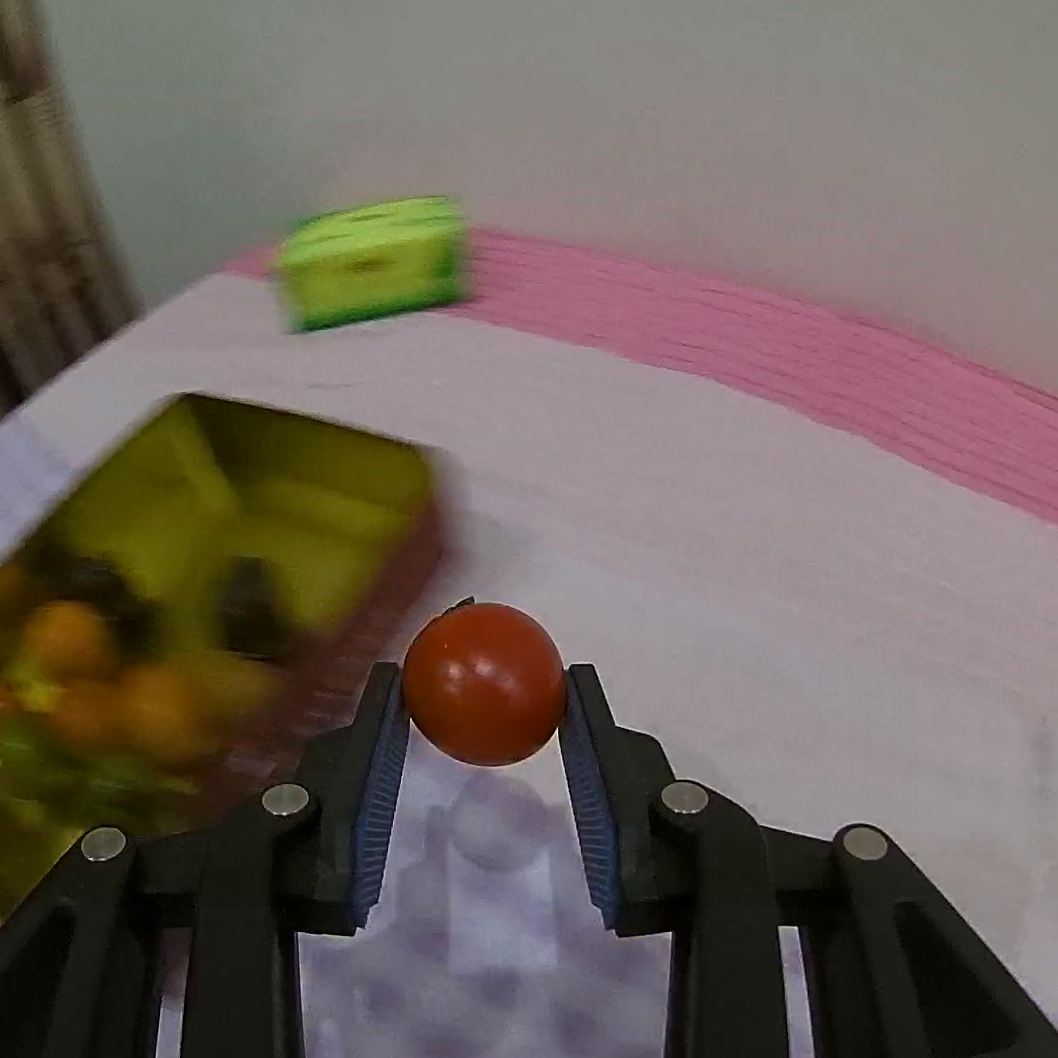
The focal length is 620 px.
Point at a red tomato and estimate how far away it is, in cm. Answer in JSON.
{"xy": [482, 672], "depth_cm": 10.3}
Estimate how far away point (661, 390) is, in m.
0.331
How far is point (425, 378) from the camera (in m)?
0.366
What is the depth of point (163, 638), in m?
0.248
